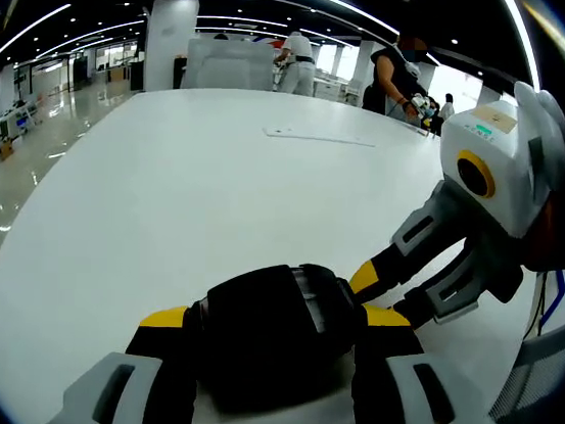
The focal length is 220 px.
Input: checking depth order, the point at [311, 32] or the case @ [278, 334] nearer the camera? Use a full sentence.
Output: Between the point at [311, 32] and the case @ [278, 334], the one closer to the camera is the case @ [278, 334].
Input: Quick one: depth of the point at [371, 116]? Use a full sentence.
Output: The scene depth at the point at [371, 116] is 100.8 centimetres.
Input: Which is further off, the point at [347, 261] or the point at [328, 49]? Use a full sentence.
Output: Between the point at [347, 261] and the point at [328, 49], the more distant from the lens is the point at [328, 49].
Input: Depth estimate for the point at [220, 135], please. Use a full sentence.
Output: The distance from the camera to the point at [220, 135] is 41.3 centimetres.
